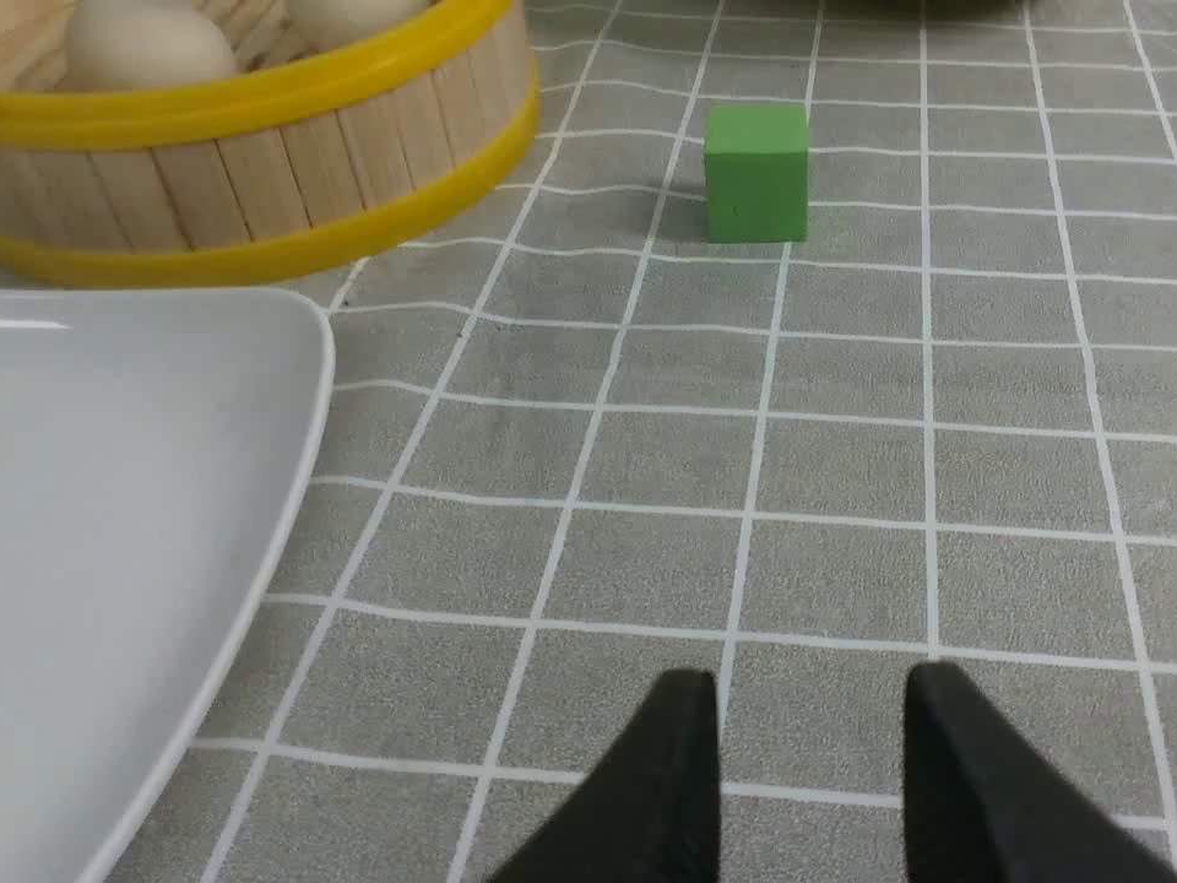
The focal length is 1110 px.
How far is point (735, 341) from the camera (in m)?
0.33
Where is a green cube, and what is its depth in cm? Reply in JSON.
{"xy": [757, 171], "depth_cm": 35.3}
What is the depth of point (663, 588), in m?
0.27
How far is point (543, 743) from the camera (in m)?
0.24
